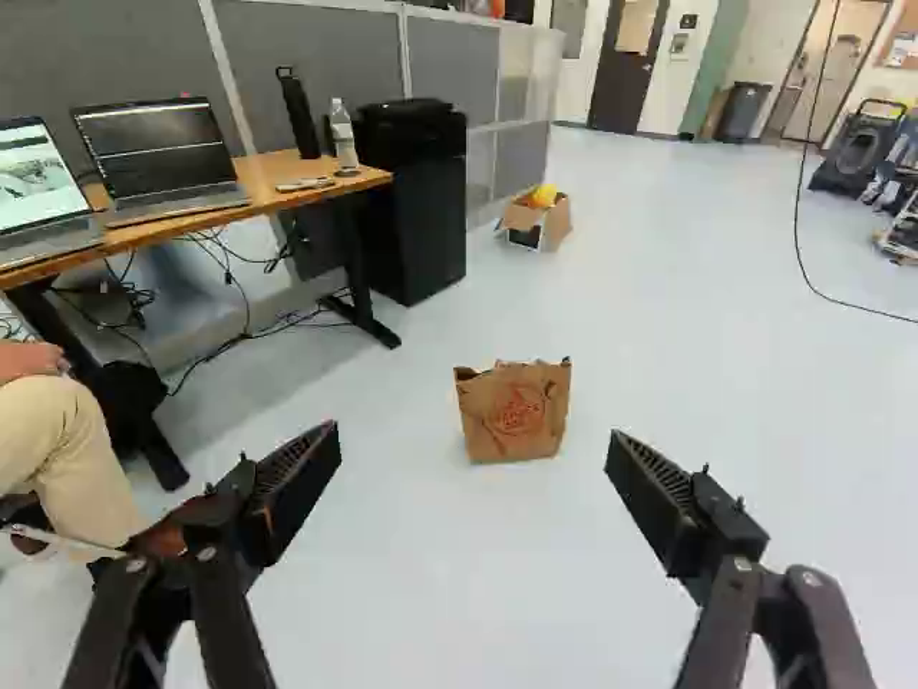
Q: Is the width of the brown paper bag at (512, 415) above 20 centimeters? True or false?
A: true
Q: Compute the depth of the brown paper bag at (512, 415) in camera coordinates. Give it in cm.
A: around 105.6 centimeters
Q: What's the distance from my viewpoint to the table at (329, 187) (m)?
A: around 0.994 meters
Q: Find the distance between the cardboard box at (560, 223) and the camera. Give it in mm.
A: around 2399 millimeters
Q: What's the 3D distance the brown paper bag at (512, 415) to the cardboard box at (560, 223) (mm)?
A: around 1820 millimeters
